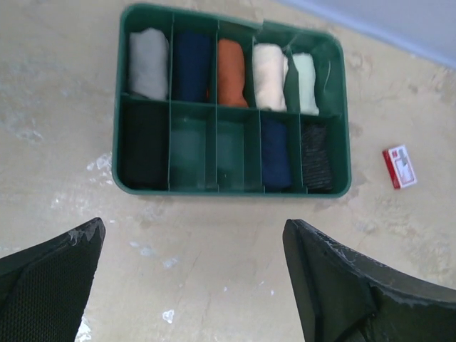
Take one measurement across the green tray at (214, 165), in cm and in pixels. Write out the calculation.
True size ≈ 30.7 cm
Edge pixels: (116, 98), (346, 102)
Size in the image = √((346 − 116)² + (102 − 98)²) = 230 px
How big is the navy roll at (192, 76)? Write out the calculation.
True size ≈ 9.4 cm
Edge pixels: (191, 101), (194, 32)
Size in the image = √((194 − 191)² + (101 − 32)²) = 69 px
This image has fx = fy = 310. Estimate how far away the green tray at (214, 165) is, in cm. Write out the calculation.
Depth = focal length × true size / size in the image = 310 × 30.7 / 230 = 41.4 cm
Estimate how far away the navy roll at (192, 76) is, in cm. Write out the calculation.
Depth = focal length × true size / size in the image = 310 × 9.4 / 69 = 42.2 cm
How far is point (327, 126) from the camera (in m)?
0.448
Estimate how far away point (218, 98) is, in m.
0.423
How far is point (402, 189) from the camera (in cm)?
52.8
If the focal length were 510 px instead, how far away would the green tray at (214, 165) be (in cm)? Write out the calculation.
Depth = focal length × true size / size in the image = 510 × 30.7 / 230 = 68.1 cm
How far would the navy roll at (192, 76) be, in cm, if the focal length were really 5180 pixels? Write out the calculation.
Depth = focal length × true size / size in the image = 5180 × 9.4 / 69 = 705.7 cm
